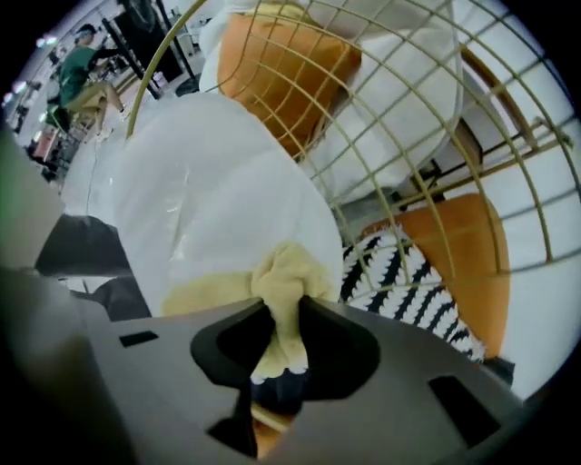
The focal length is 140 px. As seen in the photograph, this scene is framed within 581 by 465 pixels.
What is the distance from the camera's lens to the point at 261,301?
0.293ft

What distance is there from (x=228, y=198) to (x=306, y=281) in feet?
0.438

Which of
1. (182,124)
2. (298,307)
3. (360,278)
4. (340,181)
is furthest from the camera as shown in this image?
(340,181)

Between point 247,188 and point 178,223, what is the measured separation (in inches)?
4.03

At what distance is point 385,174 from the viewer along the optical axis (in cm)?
28.9

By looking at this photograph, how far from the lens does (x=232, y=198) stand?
16.1 cm

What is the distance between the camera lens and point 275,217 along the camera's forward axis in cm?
16.6

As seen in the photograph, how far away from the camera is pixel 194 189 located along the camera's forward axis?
0.153m

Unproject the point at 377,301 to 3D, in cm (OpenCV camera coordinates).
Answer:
(16.8, 14.2, 22.2)

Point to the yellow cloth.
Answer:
(286, 272)

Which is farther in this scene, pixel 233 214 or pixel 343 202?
pixel 343 202

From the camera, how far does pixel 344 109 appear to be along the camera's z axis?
0.942 ft

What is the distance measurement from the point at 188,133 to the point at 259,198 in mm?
148

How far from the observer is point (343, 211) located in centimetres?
55.0

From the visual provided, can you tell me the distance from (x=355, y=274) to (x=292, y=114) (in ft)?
1.461

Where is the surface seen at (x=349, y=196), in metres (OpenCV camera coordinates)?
(0.187, -0.104, 0.408)

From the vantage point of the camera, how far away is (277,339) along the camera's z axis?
0.096 meters
